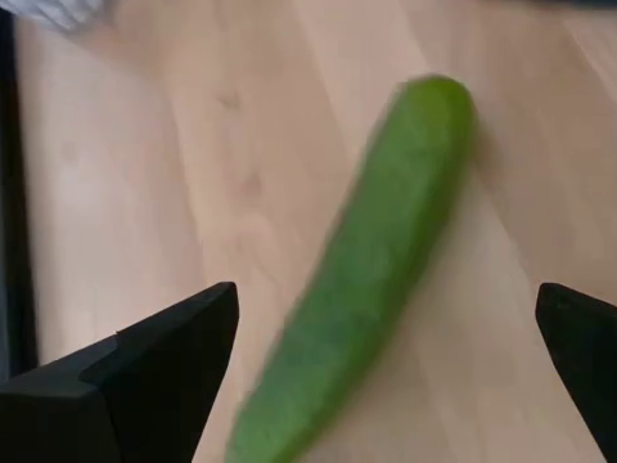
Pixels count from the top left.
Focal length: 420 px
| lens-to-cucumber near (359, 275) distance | 133 millimetres. |
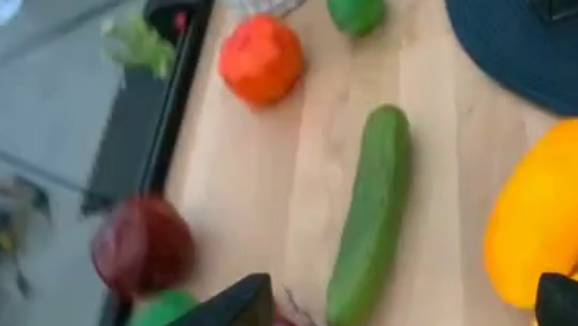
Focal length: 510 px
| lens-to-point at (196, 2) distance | 631 millimetres. |
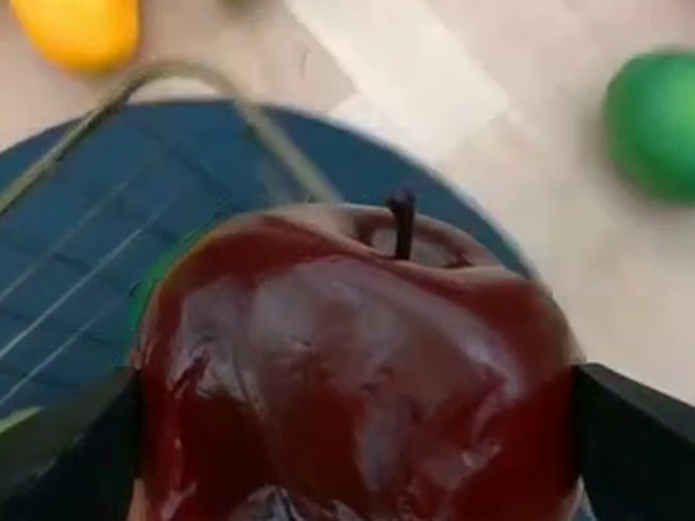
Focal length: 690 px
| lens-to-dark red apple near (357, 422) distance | 91 millimetres. |
